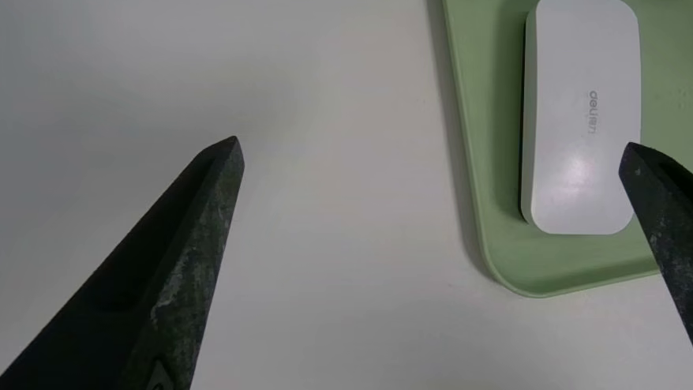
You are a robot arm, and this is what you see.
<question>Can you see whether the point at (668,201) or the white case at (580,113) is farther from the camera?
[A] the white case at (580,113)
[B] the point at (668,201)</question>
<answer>A</answer>
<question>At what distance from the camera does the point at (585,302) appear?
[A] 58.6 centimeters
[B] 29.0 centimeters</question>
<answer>B</answer>
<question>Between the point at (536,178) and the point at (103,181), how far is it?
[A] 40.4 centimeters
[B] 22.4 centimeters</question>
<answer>B</answer>
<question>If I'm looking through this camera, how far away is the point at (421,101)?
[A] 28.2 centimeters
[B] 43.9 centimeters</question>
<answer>A</answer>
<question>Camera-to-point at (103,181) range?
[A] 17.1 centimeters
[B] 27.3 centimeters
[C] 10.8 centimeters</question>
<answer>B</answer>
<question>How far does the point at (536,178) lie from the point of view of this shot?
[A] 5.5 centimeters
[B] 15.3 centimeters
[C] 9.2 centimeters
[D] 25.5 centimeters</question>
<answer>D</answer>
